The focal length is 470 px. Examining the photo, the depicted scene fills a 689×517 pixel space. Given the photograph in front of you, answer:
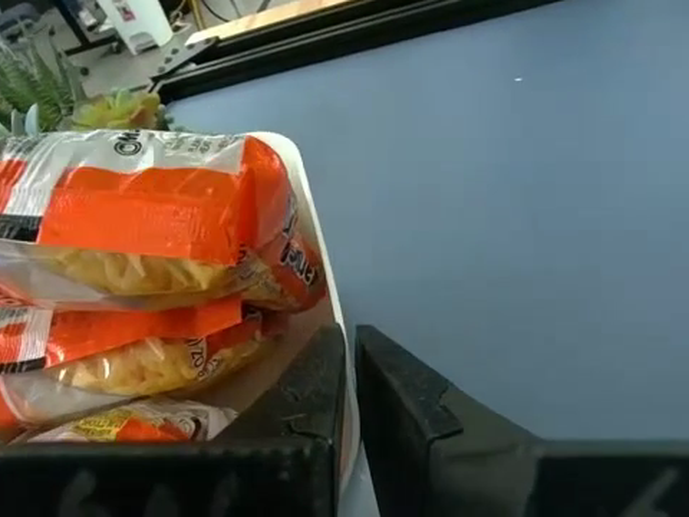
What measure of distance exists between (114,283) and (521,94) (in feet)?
0.88

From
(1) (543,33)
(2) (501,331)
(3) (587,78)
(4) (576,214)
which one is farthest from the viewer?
(1) (543,33)

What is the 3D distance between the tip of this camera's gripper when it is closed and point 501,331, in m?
0.10

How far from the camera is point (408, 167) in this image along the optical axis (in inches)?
10.51

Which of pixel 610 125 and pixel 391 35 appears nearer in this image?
pixel 610 125

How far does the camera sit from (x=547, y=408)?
0.16 m

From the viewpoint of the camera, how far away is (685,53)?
267 mm

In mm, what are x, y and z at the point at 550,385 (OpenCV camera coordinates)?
(71, 44, 166)

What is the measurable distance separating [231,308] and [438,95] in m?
0.26

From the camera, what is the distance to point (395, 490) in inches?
2.86

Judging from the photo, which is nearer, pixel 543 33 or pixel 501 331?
pixel 501 331

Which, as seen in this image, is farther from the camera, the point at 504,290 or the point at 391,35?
the point at 391,35

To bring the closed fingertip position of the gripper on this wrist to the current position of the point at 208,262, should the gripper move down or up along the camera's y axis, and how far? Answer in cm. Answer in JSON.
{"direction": "up", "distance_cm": 2.0}

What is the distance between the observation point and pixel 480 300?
0.645 feet

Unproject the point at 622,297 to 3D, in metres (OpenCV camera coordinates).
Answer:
(0.103, 0.015, 0.181)

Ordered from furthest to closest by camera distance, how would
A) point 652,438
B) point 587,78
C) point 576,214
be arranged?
point 587,78 > point 576,214 > point 652,438

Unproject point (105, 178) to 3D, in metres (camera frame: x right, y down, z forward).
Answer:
(-0.046, -0.016, 0.087)

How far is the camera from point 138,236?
0.08 metres

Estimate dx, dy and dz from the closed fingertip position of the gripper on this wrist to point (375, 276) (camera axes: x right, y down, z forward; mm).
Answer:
(13, -12, 110)

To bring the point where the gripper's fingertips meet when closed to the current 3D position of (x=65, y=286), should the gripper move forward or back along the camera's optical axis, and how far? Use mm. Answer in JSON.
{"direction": "back", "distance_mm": 25}

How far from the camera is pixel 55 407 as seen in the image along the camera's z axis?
91 mm

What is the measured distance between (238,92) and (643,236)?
31.6 centimetres

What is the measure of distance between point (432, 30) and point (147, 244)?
352 mm

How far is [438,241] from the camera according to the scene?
0.734 feet

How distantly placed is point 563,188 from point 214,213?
191mm

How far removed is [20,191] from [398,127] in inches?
9.48

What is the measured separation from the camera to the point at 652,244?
0.19 metres
